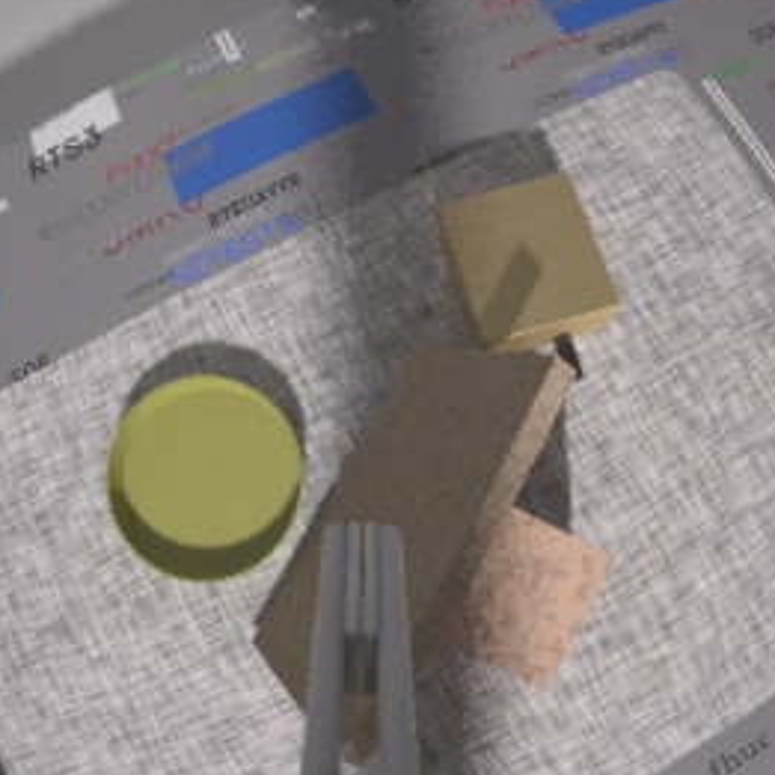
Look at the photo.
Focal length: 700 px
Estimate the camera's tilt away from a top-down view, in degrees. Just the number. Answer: 12
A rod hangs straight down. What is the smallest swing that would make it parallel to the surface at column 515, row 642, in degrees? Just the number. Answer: 90
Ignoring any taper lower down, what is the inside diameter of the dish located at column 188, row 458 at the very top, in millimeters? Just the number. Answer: 90
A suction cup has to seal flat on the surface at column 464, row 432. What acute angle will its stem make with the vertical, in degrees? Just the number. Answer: 55
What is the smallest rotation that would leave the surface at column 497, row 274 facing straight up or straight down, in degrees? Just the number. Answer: 0
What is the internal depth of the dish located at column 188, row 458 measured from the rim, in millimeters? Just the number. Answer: 12
